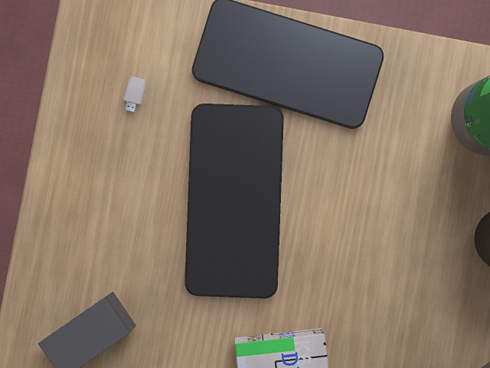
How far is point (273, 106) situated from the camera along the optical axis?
661mm

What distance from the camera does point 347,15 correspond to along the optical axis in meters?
1.533

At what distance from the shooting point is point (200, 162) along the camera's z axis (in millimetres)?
660

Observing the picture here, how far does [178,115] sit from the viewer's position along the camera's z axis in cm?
66.8

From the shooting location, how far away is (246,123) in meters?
0.660

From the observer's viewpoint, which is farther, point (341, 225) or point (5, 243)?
point (5, 243)

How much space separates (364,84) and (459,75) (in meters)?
0.078

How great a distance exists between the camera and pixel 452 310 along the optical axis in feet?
2.186

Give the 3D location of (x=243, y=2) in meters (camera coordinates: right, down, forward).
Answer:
(-0.001, -0.144, 0.669)

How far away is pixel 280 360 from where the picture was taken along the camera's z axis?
638 mm

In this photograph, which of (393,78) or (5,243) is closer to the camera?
(393,78)

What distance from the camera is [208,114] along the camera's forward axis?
66.0cm

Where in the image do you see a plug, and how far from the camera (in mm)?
[134, 93], 662 mm

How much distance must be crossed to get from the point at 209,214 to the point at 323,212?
9.1 centimetres

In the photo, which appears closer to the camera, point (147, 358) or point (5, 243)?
point (147, 358)

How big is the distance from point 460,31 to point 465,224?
3.100 feet

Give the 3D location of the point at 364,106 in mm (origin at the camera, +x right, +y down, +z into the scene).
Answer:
(94, -60, 660)

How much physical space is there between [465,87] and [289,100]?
0.141m
